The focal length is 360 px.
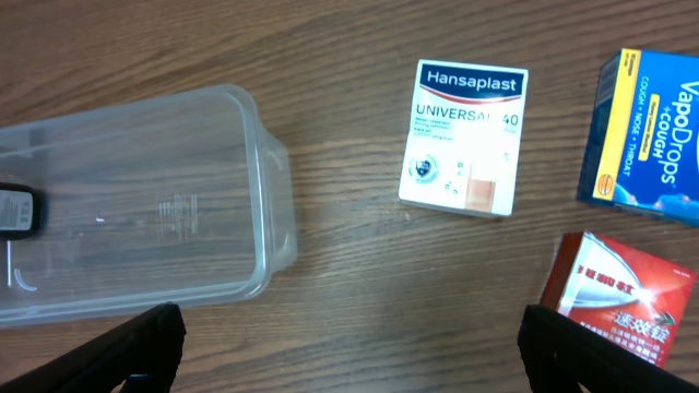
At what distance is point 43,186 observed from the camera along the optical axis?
352 millimetres

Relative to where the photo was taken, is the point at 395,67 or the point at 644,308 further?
the point at 395,67

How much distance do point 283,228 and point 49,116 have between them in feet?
0.95

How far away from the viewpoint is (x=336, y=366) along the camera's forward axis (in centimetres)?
28.7

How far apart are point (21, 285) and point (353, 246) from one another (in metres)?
0.33

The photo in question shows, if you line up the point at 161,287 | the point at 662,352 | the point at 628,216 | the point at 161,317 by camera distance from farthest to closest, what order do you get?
the point at 161,287
the point at 628,216
the point at 662,352
the point at 161,317

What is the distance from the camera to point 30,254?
0.34 meters

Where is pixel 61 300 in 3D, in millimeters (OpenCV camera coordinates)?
(-271, 101, 334)

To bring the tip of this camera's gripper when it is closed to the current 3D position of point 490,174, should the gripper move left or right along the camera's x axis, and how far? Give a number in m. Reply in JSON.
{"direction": "right", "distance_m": 0.102}

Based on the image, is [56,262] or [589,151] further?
[56,262]

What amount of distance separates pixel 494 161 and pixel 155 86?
0.32m

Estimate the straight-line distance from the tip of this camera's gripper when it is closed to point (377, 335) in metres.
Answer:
0.21

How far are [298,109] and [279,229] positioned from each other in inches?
4.50

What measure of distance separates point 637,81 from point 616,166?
2.50 inches

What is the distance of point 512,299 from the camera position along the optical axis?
271 millimetres

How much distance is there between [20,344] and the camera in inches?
13.22

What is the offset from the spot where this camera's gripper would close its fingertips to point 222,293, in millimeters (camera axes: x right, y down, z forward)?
(-73, 23, 113)

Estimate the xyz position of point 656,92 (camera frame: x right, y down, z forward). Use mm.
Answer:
(217, -72, 245)

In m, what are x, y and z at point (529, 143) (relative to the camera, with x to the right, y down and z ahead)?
(0.146, -0.041, 0.282)

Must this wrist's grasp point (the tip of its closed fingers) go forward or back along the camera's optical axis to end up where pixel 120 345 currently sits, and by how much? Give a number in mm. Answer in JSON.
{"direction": "back", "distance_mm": 24}

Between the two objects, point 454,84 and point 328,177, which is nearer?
point 454,84

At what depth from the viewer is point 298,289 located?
0.30 meters

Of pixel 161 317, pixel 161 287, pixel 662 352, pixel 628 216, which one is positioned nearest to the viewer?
pixel 161 317

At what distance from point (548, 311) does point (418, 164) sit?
0.18m

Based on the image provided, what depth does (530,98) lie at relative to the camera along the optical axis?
28.5cm

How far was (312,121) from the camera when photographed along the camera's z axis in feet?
1.03

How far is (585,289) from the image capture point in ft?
0.77
